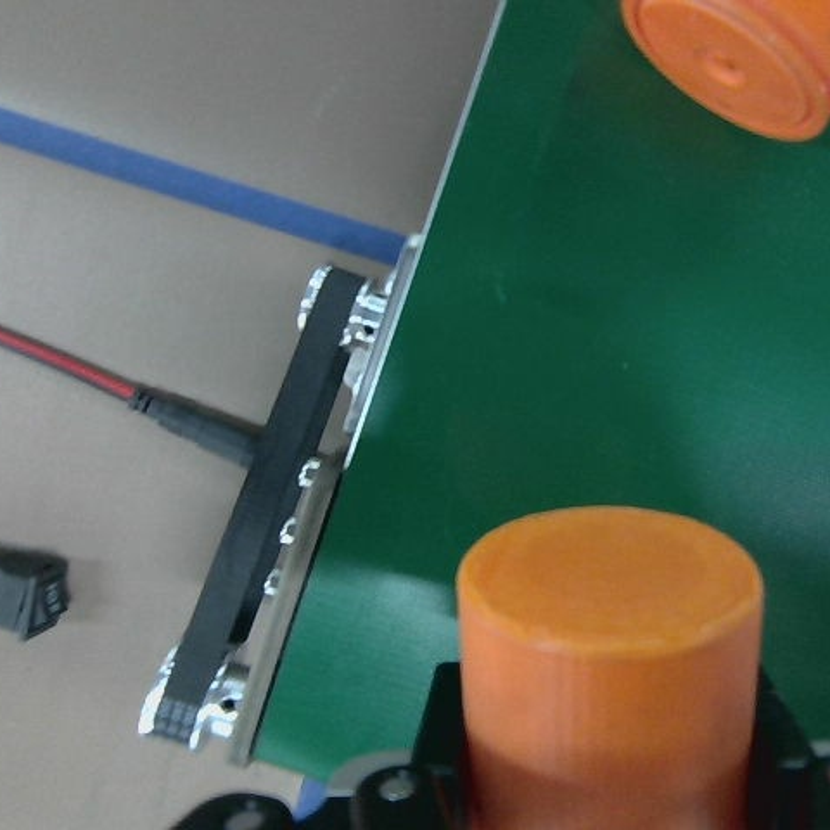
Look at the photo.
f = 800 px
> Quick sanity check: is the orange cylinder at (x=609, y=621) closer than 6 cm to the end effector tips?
Yep.
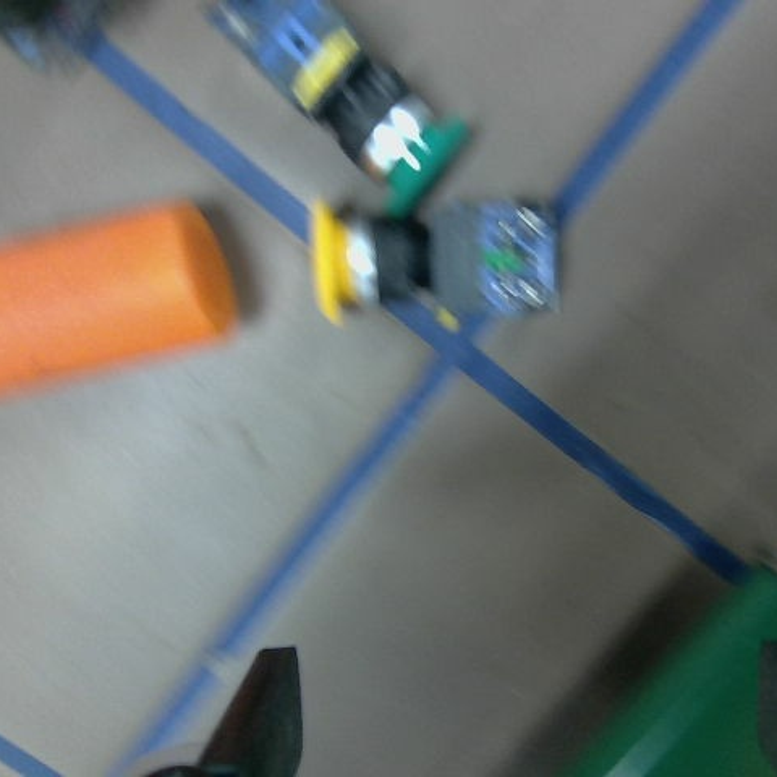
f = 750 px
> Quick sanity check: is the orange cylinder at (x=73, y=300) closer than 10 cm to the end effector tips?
Nope.
